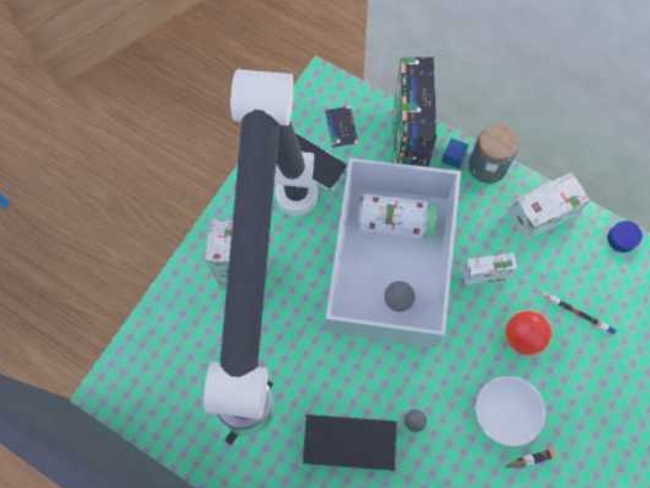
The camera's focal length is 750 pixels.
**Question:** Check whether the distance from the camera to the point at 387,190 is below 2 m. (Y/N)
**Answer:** Y.

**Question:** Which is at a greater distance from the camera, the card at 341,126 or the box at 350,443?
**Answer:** The card.

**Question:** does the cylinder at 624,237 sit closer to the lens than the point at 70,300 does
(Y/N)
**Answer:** Y.

